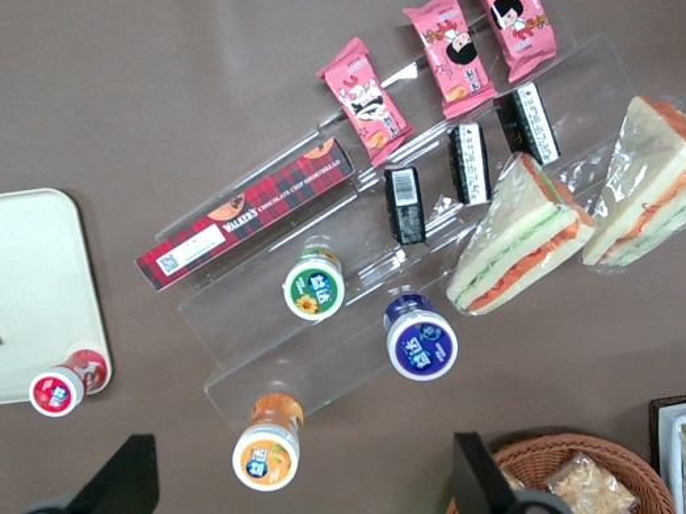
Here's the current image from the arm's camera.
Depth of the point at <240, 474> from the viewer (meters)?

Around 0.420m.

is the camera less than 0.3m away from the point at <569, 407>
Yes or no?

No.

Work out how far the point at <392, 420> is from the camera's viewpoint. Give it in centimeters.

Around 65.7cm.

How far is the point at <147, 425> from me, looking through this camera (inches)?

Around 26.1in.

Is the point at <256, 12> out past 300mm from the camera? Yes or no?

Yes.

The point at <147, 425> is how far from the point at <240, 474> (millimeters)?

Around 301mm.

